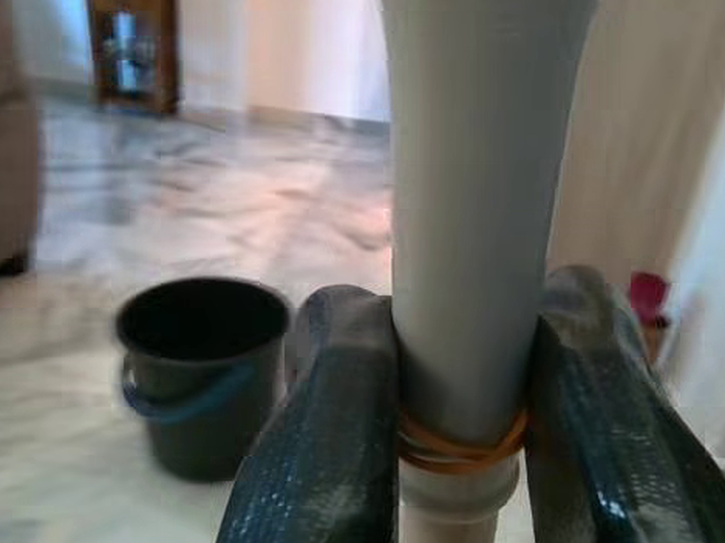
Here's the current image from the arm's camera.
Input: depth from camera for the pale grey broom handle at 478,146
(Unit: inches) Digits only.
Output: 2.7
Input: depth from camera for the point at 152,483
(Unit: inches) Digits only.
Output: 41.5
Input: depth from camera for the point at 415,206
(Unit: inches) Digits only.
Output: 2.9
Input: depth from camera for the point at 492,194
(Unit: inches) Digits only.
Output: 2.8
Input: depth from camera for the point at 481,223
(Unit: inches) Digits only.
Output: 2.9
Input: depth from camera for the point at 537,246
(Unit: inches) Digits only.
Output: 3.1
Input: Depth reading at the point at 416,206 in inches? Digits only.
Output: 2.9
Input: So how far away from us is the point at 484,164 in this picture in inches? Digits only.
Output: 2.7
